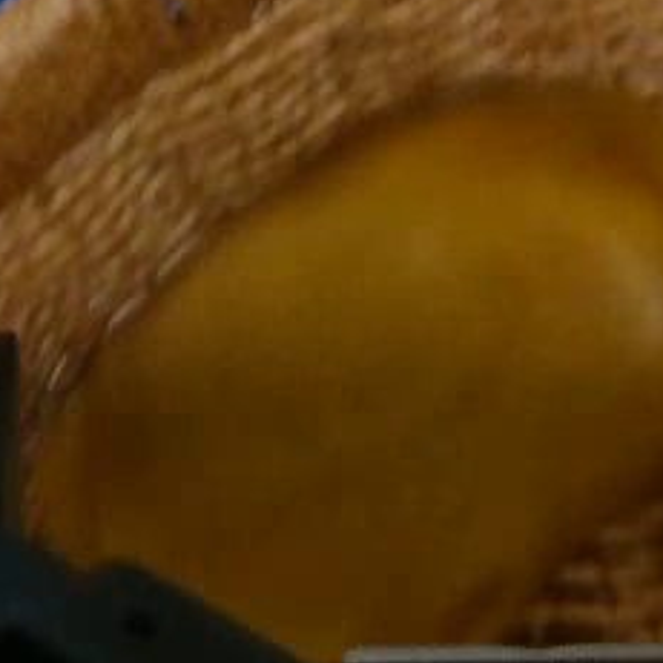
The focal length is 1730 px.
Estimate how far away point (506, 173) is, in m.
0.199
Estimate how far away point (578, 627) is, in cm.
21.6
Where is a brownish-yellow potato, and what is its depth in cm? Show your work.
Position in the image: (429, 354)
Edge pixels: (249, 207), (567, 551)
Size in pixels = √((567 - 249)² + (551 - 207)²) = 468 px
Actual size ≈ 5.4 cm
Depth = focal length × actual size / size in pixels = 1730 × 5.4 / 468 = 20.0 cm
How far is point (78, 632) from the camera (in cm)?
11.5
